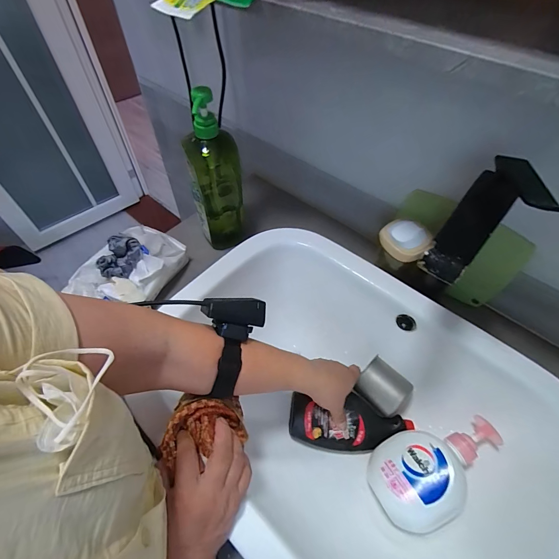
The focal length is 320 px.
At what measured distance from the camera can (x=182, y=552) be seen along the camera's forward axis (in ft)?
0.954

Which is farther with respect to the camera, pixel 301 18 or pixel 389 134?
pixel 389 134

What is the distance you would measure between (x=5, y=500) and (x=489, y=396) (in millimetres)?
530

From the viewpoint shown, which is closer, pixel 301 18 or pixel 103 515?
pixel 103 515

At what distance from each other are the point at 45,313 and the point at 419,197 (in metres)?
0.527

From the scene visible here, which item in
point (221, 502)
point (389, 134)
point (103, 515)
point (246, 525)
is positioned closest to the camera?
point (103, 515)

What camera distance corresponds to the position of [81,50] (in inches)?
62.62

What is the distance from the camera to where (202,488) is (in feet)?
0.997

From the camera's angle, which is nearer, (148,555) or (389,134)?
(148,555)

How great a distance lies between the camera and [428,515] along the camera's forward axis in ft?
1.275

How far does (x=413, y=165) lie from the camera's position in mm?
555

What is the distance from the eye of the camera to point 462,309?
57.3 centimetres

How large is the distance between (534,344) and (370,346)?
0.257 m

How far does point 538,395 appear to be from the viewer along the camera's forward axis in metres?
0.432

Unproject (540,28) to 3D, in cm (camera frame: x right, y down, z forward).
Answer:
(29.6, -28.7, 38.4)

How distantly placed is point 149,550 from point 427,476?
1.081 ft

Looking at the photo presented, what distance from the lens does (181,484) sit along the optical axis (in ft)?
0.987

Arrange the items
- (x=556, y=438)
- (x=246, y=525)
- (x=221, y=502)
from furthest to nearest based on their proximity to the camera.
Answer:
(x=556, y=438) → (x=246, y=525) → (x=221, y=502)

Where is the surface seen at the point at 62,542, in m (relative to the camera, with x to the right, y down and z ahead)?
(-0.115, 0.139, 0.162)

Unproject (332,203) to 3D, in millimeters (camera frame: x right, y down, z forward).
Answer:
(109, -161, 685)

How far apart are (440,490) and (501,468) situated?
9.9 centimetres

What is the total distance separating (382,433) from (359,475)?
2.80 inches

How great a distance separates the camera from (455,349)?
1.597 ft
